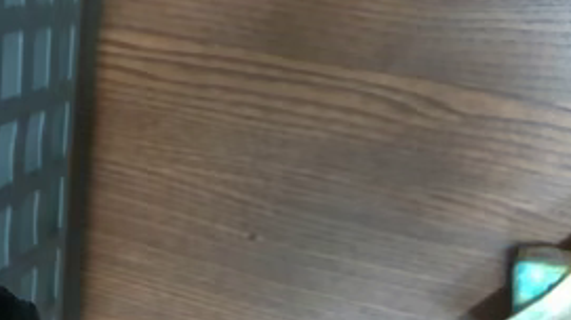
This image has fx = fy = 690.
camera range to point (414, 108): 33cm
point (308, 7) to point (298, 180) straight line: 9cm
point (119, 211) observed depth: 39cm
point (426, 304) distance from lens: 35cm
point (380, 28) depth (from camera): 33cm
